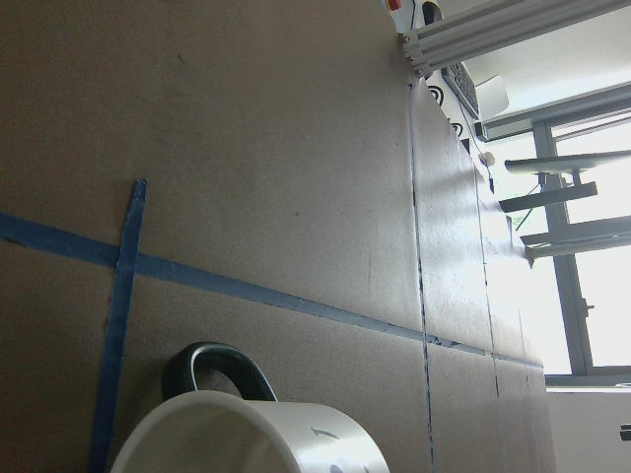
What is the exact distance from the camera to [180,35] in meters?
0.256

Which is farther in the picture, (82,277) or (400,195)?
(400,195)

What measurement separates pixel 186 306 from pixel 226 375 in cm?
4.4

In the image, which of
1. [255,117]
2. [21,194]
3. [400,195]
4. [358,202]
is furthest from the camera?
[400,195]

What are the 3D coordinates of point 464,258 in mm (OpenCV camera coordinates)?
(244, 33, 748)

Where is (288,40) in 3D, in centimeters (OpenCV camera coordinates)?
(-2.1, -15.5, 35.8)

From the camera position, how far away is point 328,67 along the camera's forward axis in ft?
1.356

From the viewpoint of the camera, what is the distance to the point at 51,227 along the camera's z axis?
0.584 feet

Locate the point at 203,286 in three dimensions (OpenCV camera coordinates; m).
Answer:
(-0.059, 0.025, 0.242)

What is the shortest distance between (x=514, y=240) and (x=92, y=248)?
1.227 metres

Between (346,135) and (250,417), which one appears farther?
(346,135)

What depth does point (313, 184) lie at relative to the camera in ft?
1.174

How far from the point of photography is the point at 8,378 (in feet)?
0.515

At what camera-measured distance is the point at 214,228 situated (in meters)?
0.256

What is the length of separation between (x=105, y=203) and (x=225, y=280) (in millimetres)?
81

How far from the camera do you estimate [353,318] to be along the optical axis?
0.383m

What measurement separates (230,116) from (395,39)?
40.1 cm

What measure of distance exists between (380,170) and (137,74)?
30.3 cm

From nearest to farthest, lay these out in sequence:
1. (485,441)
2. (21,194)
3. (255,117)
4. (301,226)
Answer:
1. (21,194)
2. (255,117)
3. (301,226)
4. (485,441)

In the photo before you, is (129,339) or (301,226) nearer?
(129,339)

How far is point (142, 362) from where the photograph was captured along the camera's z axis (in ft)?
0.667

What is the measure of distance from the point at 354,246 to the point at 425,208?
0.754 feet

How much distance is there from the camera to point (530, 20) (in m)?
0.548
